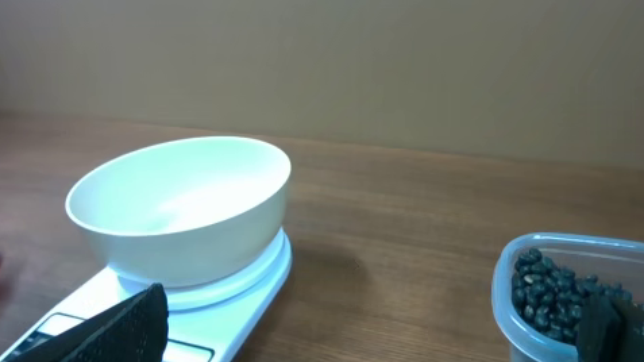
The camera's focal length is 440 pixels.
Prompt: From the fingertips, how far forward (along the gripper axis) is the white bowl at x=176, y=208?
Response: ~272 millimeters

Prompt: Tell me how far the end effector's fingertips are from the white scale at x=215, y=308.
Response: ~271 millimeters

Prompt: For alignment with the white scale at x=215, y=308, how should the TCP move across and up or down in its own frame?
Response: Left by 124 millimeters; down by 168 millimeters

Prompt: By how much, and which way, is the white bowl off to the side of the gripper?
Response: Left by 191 millimeters

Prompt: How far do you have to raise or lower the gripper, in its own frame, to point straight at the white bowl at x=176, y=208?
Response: Down by 143 millimeters

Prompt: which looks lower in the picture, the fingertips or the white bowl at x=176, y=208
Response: The fingertips

